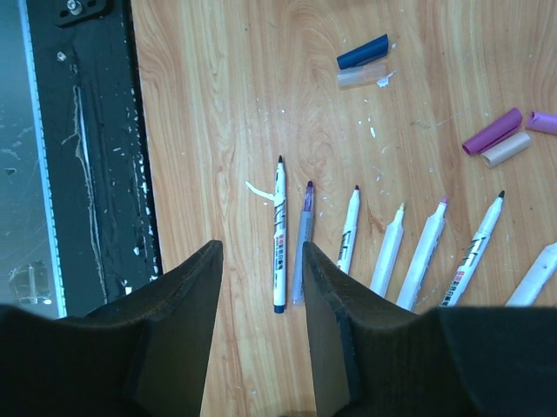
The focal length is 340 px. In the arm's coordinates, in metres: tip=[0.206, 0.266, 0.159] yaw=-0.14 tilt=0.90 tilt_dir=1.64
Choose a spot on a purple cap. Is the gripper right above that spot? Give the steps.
Purple cap: pixel (506, 126)
Spot straight below the gripper: (309, 231)
Gap right in the picture ≈ 0.143 m
Gap up in the picture ≈ 0.079 m
Picture right, in the arm's axes = (cos(yaw), sin(yaw)) = (cos(-0.14), sin(-0.14)) = (0.990, -0.140)
Picture up, in the arm's axes = (-sin(yaw), cos(yaw)) = (0.140, 0.990)
Move = gap right * picture right + gap up * picture up = 0.143 * (0.990, -0.140) + 0.079 * (0.140, 0.990) = (0.153, 0.058) m
Goal = tip + move = (0.206, 0.266) + (0.153, 0.058) = (0.359, 0.324) m
Distance to move = sqrt(0.153^2 + 0.058^2) = 0.164 m
Lined up (within 0.02 m)? 0.164 >= 0.02, so no
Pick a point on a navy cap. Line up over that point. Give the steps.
Navy cap: pixel (374, 49)
Spot straight below the gripper: (309, 231)
Gap right in the picture ≈ 0.052 m
Gap up in the picture ≈ 0.144 m
Picture right, in the arm's axes = (cos(yaw), sin(yaw)) = (cos(-0.14), sin(-0.14)) = (0.990, -0.140)
Picture up, in the arm's axes = (-sin(yaw), cos(yaw)) = (0.140, 0.990)
Move = gap right * picture right + gap up * picture up = 0.052 * (0.990, -0.140) + 0.144 * (0.140, 0.990) = (0.072, 0.135) m
Goal = tip + move = (0.206, 0.266) + (0.072, 0.135) = (0.278, 0.401) m
Distance to move = sqrt(0.072^2 + 0.135^2) = 0.153 m
Already lined up (within 0.02 m)? 0.153 >= 0.02, so no
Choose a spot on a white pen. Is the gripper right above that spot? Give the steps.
White pen: pixel (433, 226)
Spot straight below the gripper: (309, 231)
Gap right in the picture ≈ 0.096 m
Gap up in the picture ≈ 0.006 m
Picture right, in the arm's axes = (cos(yaw), sin(yaw)) = (cos(-0.14), sin(-0.14)) = (0.990, -0.140)
Picture up, in the arm's axes = (-sin(yaw), cos(yaw)) = (0.140, 0.990)
Move = gap right * picture right + gap up * picture up = 0.096 * (0.990, -0.140) + 0.006 * (0.140, 0.990) = (0.096, -0.008) m
Goal = tip + move = (0.206, 0.266) + (0.096, -0.008) = (0.302, 0.258) m
Distance to move = sqrt(0.096^2 + (-0.008)^2) = 0.096 m
Lined up (within 0.02 m)? 0.096 >= 0.02, so no
